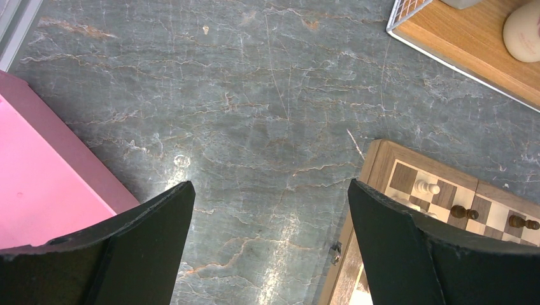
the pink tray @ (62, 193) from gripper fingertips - 9.4 inches.
